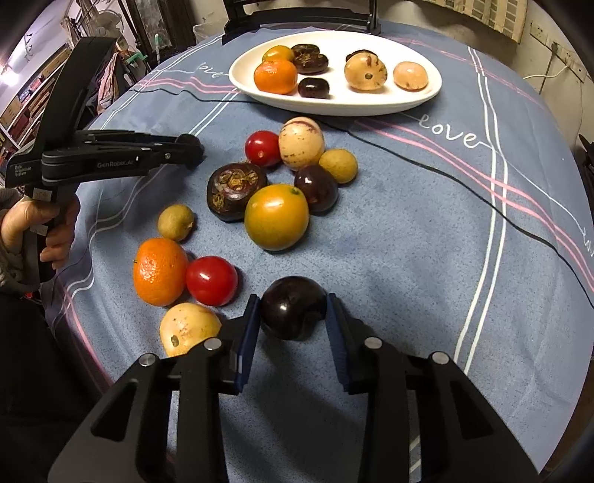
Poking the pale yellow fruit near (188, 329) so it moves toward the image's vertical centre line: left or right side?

left

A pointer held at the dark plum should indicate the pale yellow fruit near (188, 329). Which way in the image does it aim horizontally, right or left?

left

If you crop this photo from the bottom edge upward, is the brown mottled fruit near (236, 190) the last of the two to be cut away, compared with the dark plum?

yes

